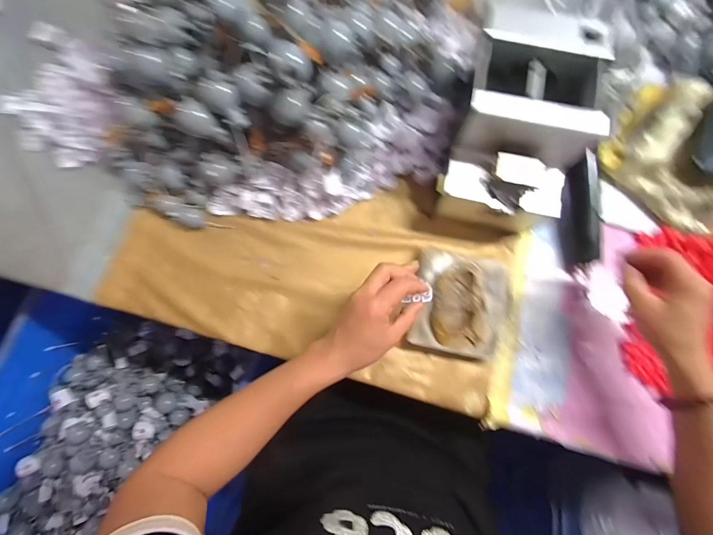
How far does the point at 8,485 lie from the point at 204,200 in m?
0.713

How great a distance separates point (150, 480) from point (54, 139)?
1.433 ft

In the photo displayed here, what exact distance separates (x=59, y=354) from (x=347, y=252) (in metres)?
0.628

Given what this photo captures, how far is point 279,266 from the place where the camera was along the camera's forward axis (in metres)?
0.423

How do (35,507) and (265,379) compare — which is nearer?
(265,379)

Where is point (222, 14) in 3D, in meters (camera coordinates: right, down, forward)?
(-0.123, -0.231, 0.305)

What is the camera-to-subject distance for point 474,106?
32.1 centimetres

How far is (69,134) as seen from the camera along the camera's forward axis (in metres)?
0.432

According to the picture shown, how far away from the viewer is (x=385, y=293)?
1.025ft

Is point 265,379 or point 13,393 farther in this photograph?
point 13,393

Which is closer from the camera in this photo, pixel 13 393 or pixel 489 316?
pixel 489 316

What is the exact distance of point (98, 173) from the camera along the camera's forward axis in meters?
0.439

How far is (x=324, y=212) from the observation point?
1.414 ft

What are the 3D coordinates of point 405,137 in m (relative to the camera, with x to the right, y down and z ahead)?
(0.060, -0.161, 0.414)

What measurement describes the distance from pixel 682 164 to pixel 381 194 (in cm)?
39.9

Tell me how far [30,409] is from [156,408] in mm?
228

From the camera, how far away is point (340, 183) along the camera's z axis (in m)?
0.410

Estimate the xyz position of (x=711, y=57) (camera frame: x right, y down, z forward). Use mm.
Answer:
(509, -300, 478)

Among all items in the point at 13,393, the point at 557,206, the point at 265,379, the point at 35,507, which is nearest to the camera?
the point at 265,379

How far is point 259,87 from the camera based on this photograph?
0.334 metres

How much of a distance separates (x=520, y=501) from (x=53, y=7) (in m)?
1.412

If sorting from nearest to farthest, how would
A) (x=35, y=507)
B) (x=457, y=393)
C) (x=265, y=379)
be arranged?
(x=265, y=379), (x=457, y=393), (x=35, y=507)

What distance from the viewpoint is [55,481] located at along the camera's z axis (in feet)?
2.086
